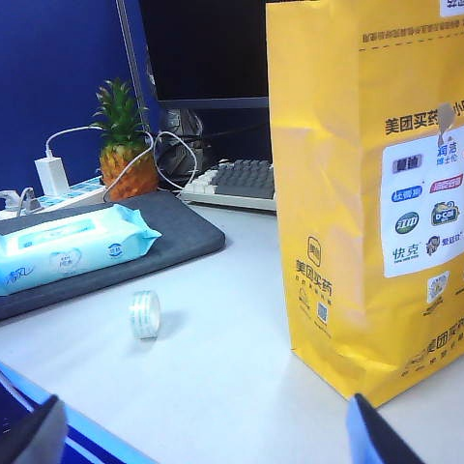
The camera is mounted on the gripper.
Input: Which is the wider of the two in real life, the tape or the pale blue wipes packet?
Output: The pale blue wipes packet
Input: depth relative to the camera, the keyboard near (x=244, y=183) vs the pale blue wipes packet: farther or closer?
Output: Farther
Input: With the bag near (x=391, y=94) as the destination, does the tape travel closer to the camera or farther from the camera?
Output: Closer
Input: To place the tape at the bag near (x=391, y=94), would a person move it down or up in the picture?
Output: Up
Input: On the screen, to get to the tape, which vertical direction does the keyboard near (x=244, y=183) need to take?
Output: Down
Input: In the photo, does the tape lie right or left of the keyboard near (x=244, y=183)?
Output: Left
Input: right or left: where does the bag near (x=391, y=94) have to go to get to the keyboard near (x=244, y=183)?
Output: Left
